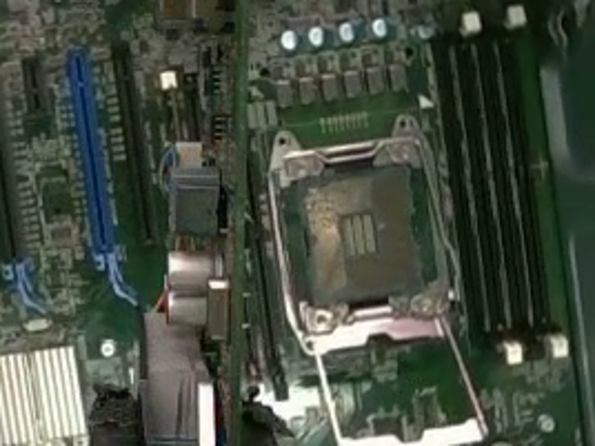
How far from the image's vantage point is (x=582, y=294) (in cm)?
41.9

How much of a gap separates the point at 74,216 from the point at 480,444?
0.214 metres

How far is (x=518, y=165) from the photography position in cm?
42.0

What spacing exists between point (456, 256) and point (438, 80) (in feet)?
0.263

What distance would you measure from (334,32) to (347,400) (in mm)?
168

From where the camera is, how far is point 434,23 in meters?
0.408

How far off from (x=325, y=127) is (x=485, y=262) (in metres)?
0.095

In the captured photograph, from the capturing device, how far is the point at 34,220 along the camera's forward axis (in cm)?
38.6

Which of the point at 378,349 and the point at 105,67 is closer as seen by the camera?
the point at 105,67

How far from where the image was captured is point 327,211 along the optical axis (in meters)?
0.407

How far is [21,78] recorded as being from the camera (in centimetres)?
37.9

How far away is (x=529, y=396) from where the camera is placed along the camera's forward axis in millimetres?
433

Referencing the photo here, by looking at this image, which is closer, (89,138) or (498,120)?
(89,138)

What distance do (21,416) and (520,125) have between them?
0.262m

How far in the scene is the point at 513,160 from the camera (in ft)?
1.377

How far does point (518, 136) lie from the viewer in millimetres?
419

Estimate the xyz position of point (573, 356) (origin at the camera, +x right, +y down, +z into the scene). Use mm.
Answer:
(124, 60, 436)

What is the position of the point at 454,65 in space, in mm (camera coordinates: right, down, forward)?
(69, -72, 410)

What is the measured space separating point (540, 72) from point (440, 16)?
2.09 inches

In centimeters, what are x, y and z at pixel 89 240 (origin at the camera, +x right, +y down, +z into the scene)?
(-9.4, 0.8, 39.1)

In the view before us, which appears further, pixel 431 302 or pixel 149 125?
pixel 431 302
